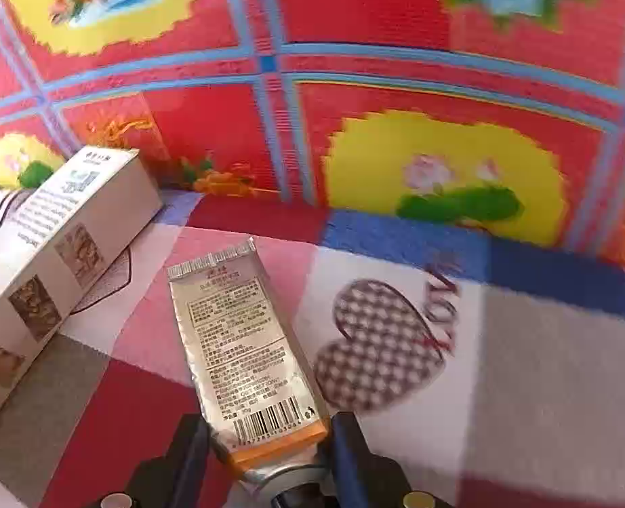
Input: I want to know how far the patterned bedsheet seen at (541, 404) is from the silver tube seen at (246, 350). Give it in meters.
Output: Straight line: 0.103 m.
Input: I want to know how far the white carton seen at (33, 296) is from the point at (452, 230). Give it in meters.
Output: Straight line: 0.183 m.
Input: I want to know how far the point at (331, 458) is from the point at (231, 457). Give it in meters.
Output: Straight line: 0.028 m.
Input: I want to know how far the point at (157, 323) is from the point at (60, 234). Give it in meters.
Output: Straight line: 0.058 m.
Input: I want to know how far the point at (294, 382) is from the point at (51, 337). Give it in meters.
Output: Straight line: 0.123 m.
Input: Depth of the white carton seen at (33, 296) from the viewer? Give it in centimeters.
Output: 14.7 cm, roughly.
